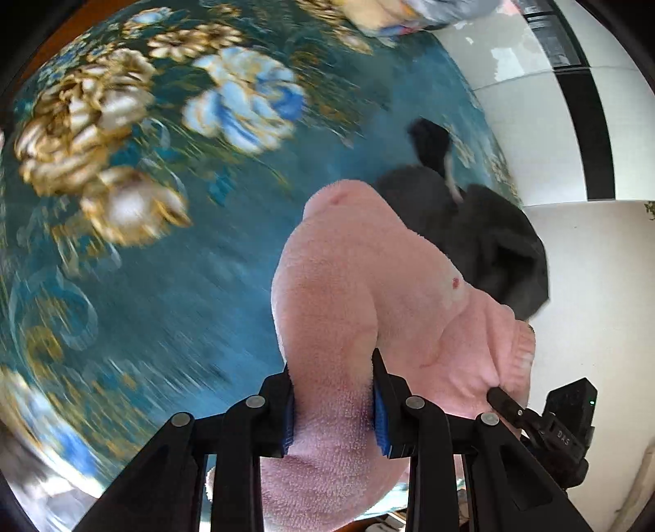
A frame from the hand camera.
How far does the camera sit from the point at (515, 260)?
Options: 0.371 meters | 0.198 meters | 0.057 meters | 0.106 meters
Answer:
0.371 meters
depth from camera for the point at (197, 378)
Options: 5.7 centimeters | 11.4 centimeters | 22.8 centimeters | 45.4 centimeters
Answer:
22.8 centimeters
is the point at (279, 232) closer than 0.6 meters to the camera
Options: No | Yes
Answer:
Yes
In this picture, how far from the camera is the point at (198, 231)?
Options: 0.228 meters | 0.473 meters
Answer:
0.228 meters
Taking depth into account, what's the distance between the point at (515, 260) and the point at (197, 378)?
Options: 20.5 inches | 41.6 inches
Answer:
20.5 inches
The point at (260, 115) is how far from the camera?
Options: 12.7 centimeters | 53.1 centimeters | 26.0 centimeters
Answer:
26.0 centimeters
